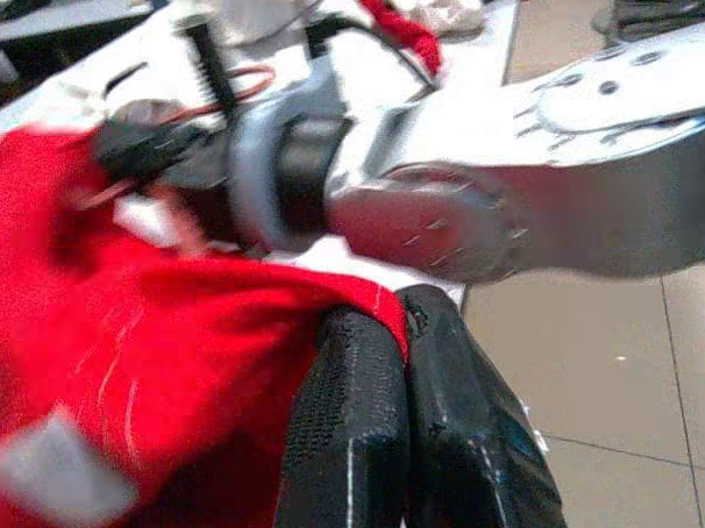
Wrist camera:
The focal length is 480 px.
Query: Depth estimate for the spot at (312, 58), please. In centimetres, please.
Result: Approximately 20.5 cm.
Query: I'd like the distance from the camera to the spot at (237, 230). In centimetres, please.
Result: 18.2 cm, roughly.
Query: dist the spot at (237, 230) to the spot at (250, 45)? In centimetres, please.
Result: The distance is about 33.3 cm.
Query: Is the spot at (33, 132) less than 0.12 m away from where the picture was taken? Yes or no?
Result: no
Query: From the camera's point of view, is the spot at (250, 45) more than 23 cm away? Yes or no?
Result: yes
